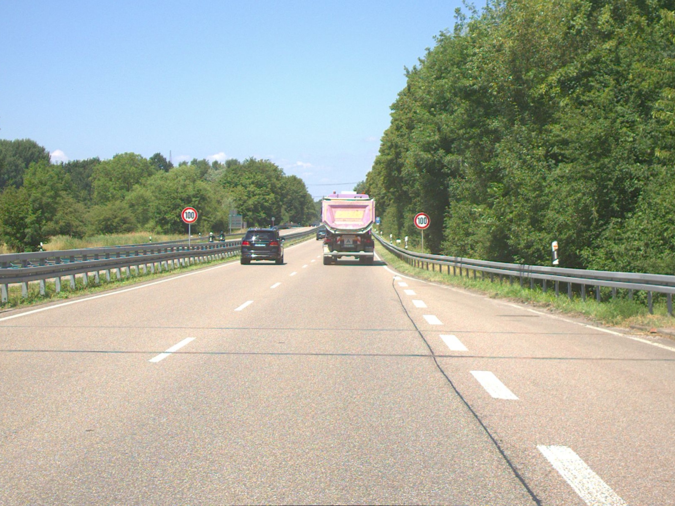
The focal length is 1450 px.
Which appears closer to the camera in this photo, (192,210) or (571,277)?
(571,277)

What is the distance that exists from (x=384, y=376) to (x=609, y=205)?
19594mm

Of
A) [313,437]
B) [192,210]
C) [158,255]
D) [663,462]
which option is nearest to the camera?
[663,462]

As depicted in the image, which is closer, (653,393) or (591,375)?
(653,393)

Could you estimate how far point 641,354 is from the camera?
19735mm

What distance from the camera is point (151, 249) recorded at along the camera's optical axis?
51.1m

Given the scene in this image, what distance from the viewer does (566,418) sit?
1250 centimetres

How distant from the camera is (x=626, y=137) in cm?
3453

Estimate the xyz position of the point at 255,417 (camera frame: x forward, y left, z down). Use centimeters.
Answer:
(1224, 69, 139)

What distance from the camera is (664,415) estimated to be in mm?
12908

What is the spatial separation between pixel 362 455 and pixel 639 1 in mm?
33708

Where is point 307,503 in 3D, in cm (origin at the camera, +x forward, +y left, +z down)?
(835, 17, 144)

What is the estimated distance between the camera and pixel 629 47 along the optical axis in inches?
1422

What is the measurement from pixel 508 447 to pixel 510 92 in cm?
3052

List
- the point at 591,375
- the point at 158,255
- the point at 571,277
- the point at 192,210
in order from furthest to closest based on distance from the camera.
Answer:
1. the point at 192,210
2. the point at 158,255
3. the point at 571,277
4. the point at 591,375

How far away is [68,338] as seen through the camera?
68.4ft

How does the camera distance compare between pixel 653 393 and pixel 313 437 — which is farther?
pixel 653 393

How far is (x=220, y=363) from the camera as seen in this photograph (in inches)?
681

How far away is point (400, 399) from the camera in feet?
44.9

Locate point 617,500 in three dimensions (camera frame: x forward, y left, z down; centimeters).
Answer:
(850, -165, 144)

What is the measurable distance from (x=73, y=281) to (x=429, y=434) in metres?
27.1

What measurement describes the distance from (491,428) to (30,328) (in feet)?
42.9

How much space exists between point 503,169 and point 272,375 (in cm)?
3004
